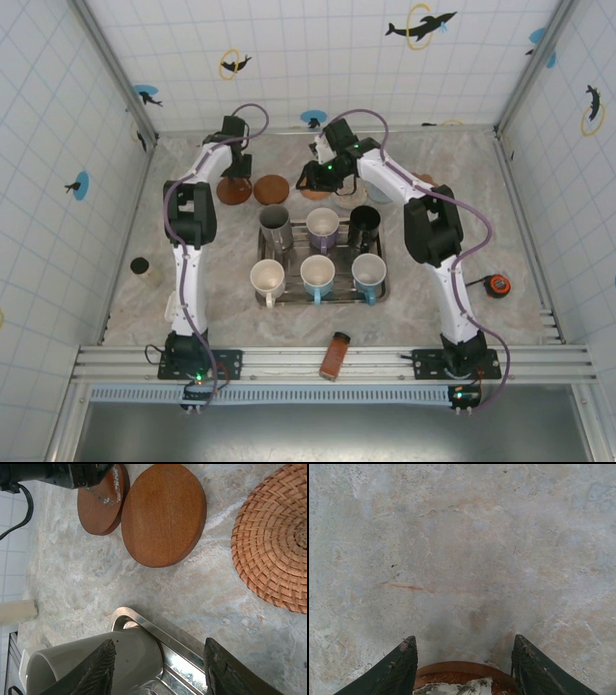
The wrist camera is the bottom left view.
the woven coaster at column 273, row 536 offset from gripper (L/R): 8.6 centimeters right
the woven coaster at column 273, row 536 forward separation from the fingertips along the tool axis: 7.1 centimeters
